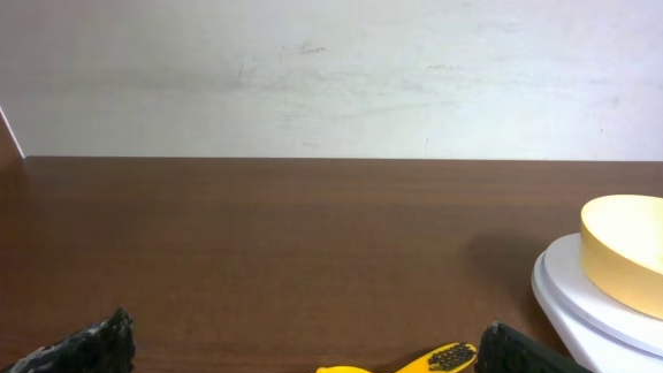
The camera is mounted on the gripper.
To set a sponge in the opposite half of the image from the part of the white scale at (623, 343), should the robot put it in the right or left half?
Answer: left
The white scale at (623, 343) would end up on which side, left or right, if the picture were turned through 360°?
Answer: right
